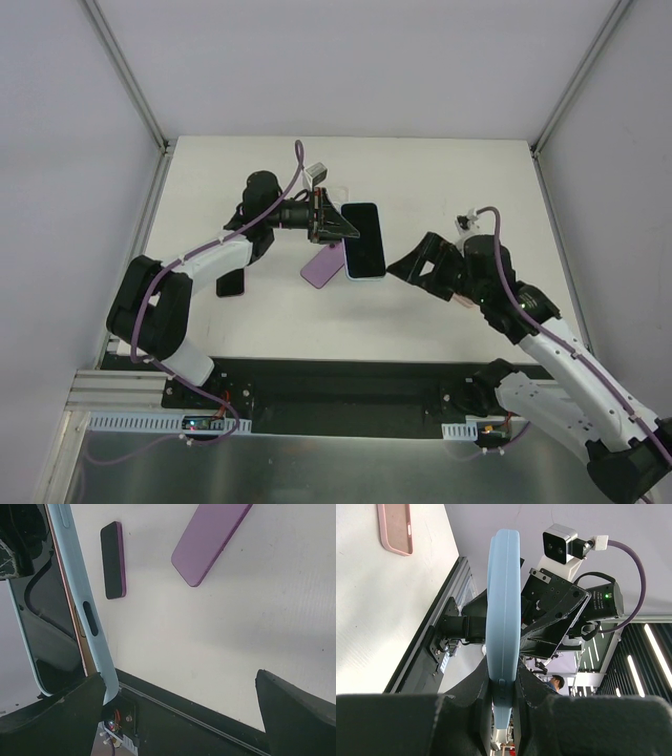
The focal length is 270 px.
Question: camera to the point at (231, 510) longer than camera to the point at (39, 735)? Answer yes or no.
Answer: yes

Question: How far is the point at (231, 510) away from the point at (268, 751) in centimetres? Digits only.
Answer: 30.4

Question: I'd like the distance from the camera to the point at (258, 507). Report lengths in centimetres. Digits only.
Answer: 31.2

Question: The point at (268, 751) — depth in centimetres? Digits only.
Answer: 32.8

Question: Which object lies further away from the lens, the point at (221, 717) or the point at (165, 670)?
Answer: point at (165, 670)

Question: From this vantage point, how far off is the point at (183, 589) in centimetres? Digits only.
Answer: 42.1

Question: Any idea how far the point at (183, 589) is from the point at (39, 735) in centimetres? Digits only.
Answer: 35.8

